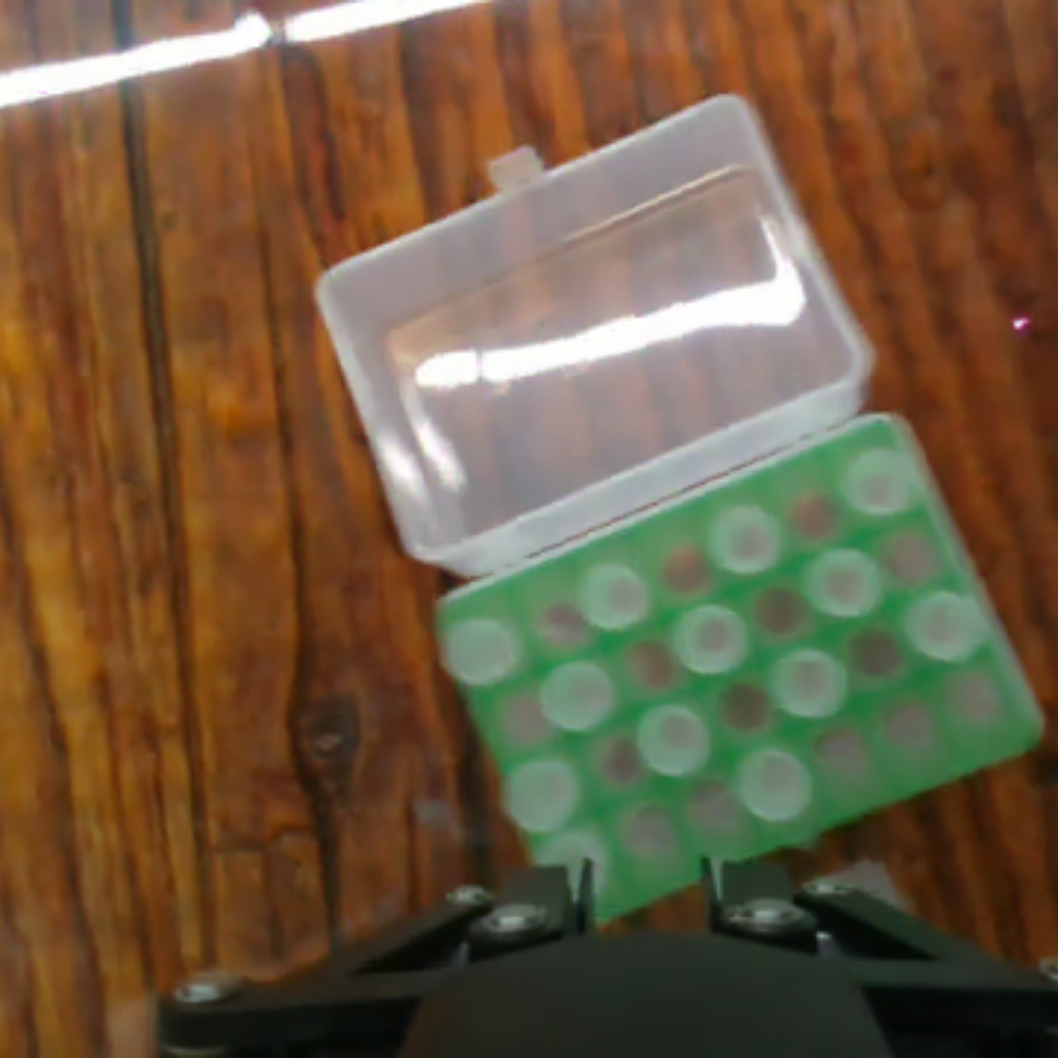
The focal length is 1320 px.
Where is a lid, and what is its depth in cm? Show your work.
Location: (595, 339)
Opposite edges: (365, 423), (803, 231)
Apparent size = √((803 − 365)² + (423 − 231)²) = 478 px
Actual size ≈ 15.8 cm
Distance from the camera = focal length × actual size / apparent size = 1320 × 15.8 / 478 = 43.6 cm
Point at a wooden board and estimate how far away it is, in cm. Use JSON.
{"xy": [101, 762], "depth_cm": 44.5}
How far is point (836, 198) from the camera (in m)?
0.441
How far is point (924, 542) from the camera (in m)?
0.296
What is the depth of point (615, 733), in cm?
29.7
